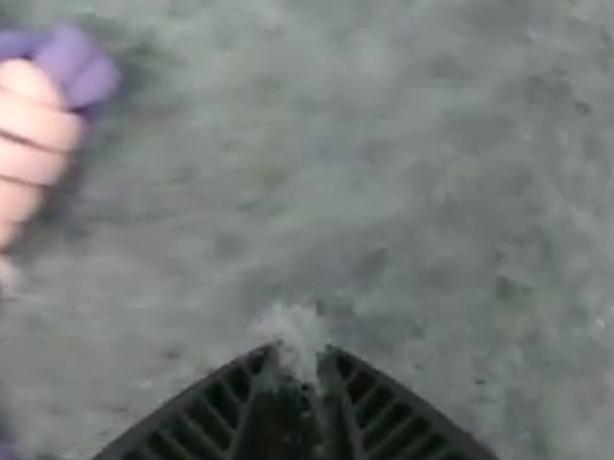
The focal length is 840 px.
Taking depth into account, point column 474, row 62 and point column 231, row 322 are 65 mm apart.
Comparing point column 553, row 352 and point column 442, row 438, the smaller distance from the camera belongs to point column 442, row 438.
The distance between the lens and point column 137, row 251 is 145 mm.
In the real scene, point column 541, row 90 and point column 553, row 352 are separated by 48 mm, point to point.
The image puts point column 231, row 322 at a depth of 143 mm.
